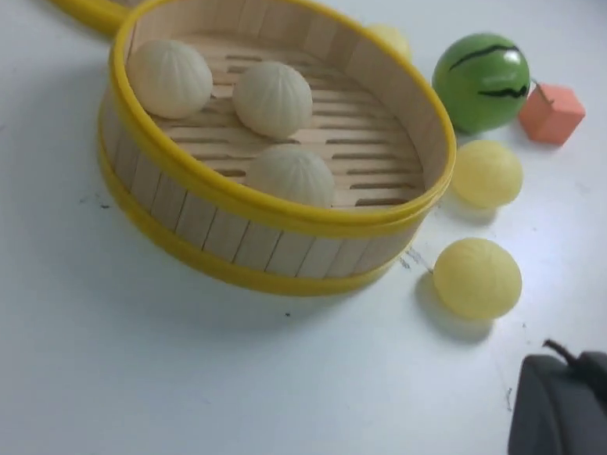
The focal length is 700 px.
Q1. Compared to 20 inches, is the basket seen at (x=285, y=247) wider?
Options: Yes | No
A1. No

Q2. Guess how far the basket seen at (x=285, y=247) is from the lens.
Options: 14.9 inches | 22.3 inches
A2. 14.9 inches

